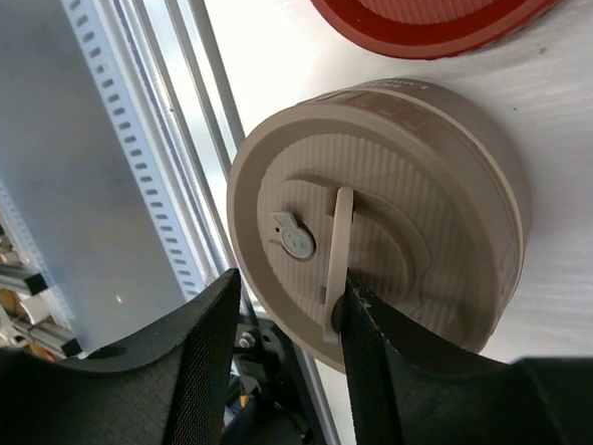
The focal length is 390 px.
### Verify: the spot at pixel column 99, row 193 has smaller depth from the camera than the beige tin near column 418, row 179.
nope

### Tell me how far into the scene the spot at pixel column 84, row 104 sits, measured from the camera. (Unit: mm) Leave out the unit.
327

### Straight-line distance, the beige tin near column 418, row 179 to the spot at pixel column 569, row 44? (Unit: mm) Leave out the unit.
74

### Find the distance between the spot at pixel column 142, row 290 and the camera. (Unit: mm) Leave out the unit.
413

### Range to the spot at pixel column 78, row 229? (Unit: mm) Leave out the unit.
445

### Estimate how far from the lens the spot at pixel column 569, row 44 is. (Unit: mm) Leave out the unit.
131

